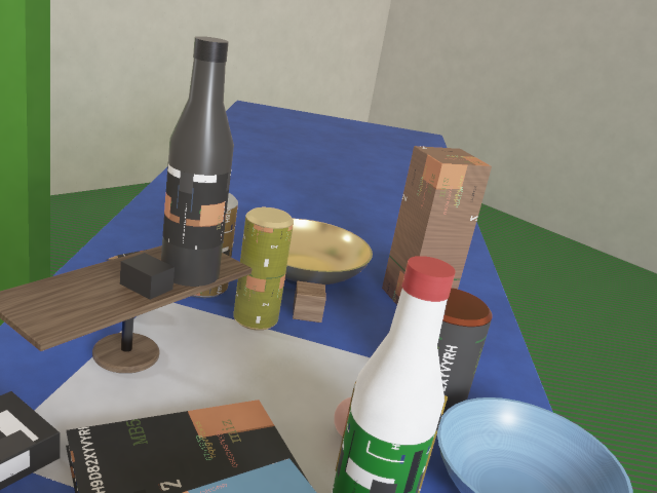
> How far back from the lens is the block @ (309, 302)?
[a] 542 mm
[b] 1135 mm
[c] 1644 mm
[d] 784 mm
[d] 784 mm
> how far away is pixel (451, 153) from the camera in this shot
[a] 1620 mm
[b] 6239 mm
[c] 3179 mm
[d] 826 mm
[d] 826 mm
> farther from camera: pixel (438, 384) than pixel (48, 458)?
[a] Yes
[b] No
[b] No
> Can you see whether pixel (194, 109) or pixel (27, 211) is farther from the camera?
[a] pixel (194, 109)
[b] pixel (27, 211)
[b] pixel (27, 211)
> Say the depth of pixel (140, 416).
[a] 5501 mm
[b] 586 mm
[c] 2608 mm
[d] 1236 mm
[b] 586 mm
